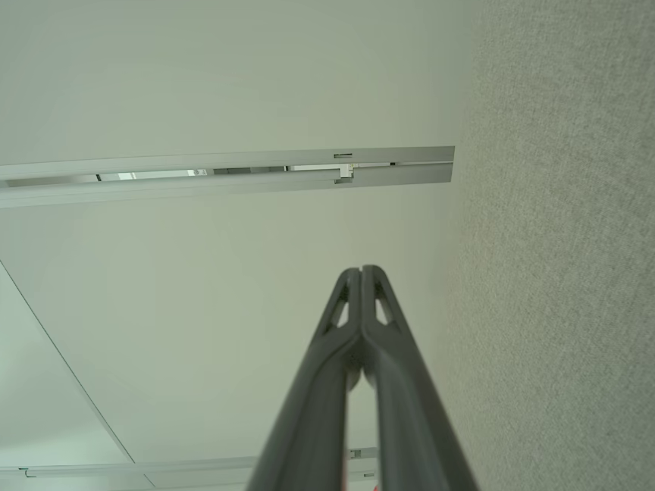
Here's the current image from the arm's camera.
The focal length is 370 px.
camera-to-point x=82, y=146 distance: 72.5 cm.
depth of point x=17, y=439: 117.2 cm.
farther one between point x=233, y=365 and point x=308, y=76: Point x=233, y=365.
